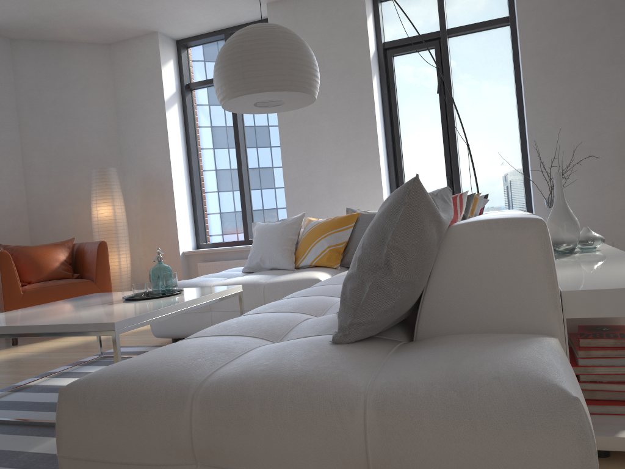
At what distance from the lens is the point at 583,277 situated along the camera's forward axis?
70.0 inches

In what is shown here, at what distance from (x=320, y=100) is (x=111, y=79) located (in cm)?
251

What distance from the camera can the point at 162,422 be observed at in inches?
49.5

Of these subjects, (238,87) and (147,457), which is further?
(238,87)

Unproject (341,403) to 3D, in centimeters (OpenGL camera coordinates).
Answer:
(6, -35, -113)

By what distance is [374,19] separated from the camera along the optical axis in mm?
5389

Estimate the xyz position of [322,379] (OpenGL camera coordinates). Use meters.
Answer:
(0.02, -0.32, -1.19)

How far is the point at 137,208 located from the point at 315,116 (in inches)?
90.9

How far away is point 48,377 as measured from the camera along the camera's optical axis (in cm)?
313

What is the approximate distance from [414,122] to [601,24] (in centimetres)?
178

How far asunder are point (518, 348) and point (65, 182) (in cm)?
567

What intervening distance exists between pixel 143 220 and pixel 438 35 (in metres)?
3.67

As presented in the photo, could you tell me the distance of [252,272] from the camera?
4.35m

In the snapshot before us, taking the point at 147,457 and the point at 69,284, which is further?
the point at 69,284

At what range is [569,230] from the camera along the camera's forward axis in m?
2.55

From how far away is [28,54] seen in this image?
18.8 feet

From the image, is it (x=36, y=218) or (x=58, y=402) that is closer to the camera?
(x=58, y=402)

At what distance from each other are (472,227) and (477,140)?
13.1ft

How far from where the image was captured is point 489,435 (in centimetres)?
100

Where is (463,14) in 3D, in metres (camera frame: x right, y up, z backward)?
(1.46, 2.12, -5.22)

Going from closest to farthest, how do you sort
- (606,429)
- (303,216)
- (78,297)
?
(606,429) → (78,297) → (303,216)

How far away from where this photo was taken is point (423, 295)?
156 centimetres

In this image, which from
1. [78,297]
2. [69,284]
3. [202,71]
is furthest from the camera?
[202,71]
